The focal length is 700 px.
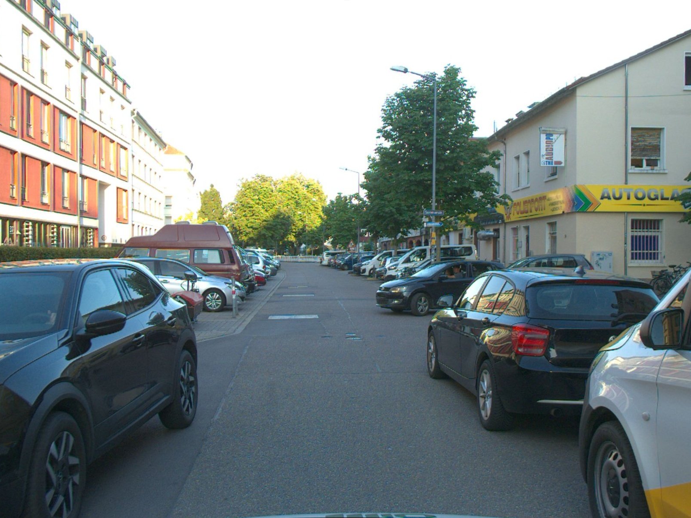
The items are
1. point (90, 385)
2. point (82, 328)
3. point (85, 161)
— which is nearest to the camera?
point (90, 385)

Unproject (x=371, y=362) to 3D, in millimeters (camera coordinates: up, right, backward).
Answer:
(-1446, 375, -10180)

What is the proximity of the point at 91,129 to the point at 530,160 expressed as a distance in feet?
107

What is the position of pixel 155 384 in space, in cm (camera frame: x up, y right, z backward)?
(-92, -145, -532)

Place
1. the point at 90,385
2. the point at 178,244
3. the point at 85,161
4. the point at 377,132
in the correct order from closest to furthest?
the point at 90,385
the point at 178,244
the point at 377,132
the point at 85,161

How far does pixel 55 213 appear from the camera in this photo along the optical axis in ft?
142

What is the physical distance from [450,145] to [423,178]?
1883mm

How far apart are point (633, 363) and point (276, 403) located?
448 centimetres

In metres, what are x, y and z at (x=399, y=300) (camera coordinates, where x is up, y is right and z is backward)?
(-1.04, 1.42, -18.30)

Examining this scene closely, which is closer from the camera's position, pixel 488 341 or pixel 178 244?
pixel 488 341

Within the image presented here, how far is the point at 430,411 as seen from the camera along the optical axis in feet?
23.0

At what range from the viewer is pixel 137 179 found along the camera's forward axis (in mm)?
65696

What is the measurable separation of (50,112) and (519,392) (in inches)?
1679

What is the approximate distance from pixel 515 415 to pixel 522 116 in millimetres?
29051

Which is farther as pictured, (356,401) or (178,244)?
(178,244)

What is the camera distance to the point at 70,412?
159 inches

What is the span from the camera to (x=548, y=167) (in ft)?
103

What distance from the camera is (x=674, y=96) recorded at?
28100mm

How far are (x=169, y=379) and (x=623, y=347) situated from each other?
3.59 metres

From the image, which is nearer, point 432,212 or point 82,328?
point 82,328

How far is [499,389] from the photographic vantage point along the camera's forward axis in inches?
243

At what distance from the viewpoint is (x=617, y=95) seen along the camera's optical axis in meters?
27.9

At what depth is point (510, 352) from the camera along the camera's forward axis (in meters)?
5.82
